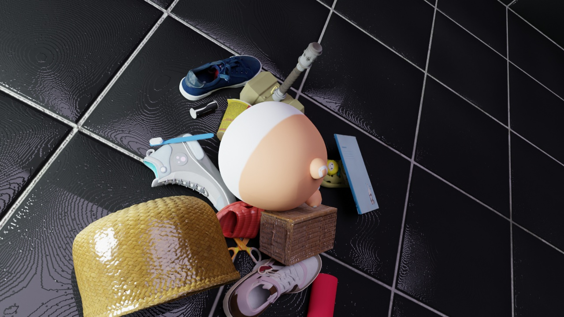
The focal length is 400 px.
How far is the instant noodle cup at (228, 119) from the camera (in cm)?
117.6
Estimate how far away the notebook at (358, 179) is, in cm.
127.6
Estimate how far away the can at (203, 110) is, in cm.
118.2
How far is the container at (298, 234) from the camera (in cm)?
104.1
